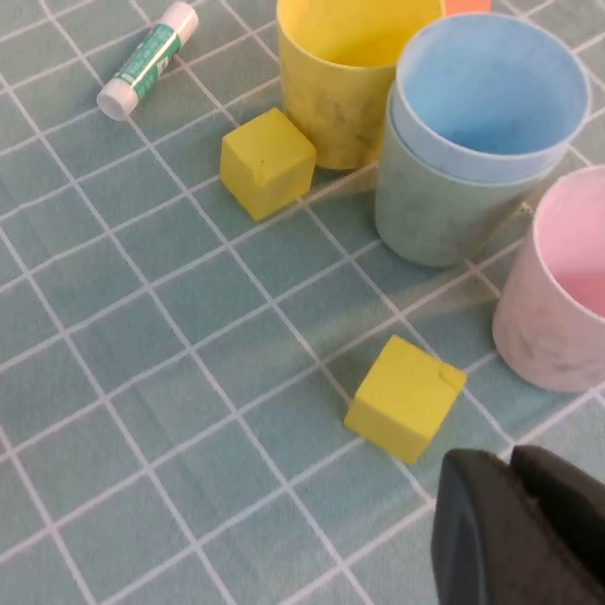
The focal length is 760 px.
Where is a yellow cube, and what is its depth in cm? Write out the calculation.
Pixel: (403, 398)
Edge pixels: (376, 444), (431, 356)
Size in pixels = sqrt((431 - 376)**2 + (444 - 356)**2) = 104 px
Physical size ~ 4.6 cm
Distance from the camera = focal length * physical size / size in pixels = 760 * 4.6 / 104 = 33.6 cm
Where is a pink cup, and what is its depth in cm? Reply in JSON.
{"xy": [570, 304], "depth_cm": 28.8}
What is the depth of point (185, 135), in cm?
43.0
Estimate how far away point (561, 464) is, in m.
0.107
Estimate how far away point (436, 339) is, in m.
0.370
